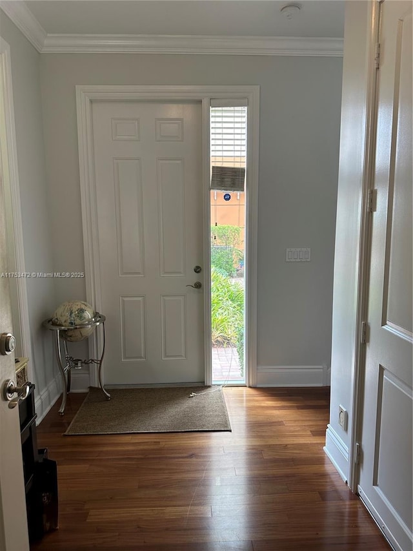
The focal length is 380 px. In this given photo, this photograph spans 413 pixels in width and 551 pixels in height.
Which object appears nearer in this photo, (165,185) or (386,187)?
(386,187)

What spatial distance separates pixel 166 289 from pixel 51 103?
5.43ft

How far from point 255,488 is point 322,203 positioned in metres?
2.10

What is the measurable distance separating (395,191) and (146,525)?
1870mm

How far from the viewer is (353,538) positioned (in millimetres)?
1686

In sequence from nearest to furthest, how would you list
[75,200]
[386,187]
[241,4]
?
1. [386,187]
2. [241,4]
3. [75,200]

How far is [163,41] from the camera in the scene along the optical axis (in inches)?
108

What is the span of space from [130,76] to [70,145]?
69 cm

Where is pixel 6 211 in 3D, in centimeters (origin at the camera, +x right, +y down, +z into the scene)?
(-124, -40, 235)

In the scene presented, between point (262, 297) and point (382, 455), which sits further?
point (262, 297)

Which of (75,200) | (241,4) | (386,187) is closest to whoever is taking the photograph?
(386,187)

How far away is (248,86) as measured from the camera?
2.86 metres

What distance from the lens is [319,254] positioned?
3082 mm

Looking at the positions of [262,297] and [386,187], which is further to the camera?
[262,297]

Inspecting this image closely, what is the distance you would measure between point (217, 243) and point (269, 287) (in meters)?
0.55

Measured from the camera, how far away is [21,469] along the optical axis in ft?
4.05

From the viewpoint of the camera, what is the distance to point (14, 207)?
239 cm

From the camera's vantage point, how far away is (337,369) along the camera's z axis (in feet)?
7.01

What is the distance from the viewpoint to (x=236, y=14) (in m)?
2.45

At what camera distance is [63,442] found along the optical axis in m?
2.44

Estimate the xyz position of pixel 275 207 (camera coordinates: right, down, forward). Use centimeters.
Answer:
(55, -54, 300)

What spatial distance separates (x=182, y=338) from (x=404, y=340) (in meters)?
1.98

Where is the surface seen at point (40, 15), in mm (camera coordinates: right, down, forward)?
(-1078, -1687, 2447)
